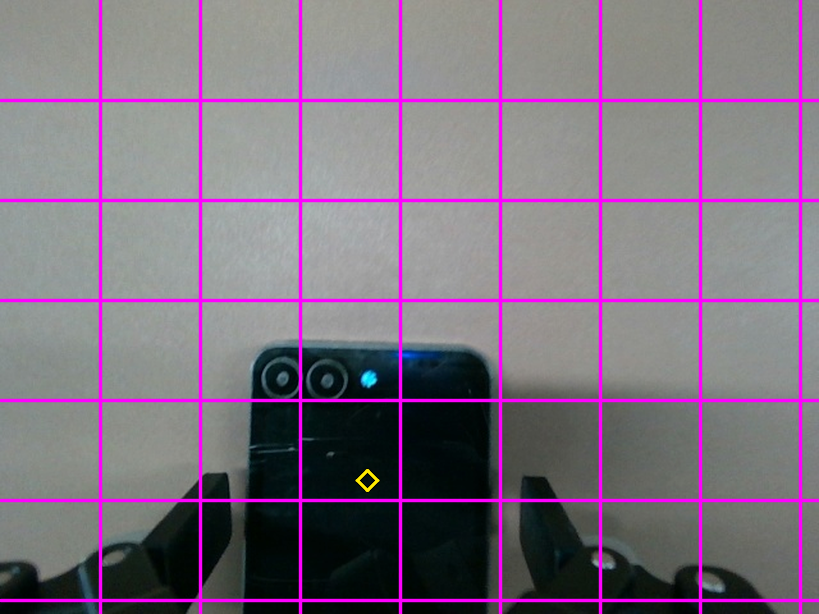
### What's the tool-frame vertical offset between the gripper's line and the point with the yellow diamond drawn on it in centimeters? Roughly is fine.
up: 1

